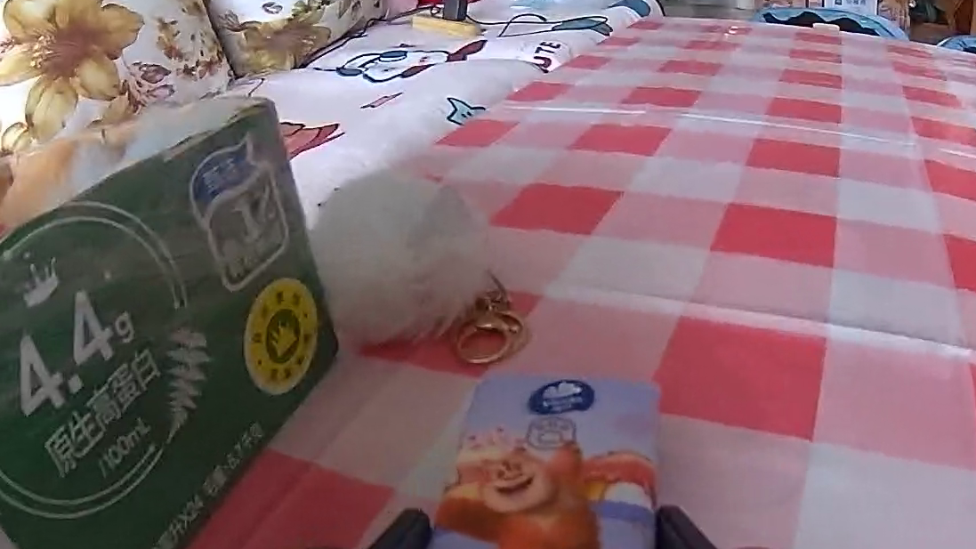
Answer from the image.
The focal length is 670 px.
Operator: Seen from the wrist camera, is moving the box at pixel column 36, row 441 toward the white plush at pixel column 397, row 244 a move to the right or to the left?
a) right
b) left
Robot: a
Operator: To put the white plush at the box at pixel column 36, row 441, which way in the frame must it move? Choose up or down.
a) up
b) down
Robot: b
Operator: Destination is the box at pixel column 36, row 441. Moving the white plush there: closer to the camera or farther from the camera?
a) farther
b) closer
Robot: b
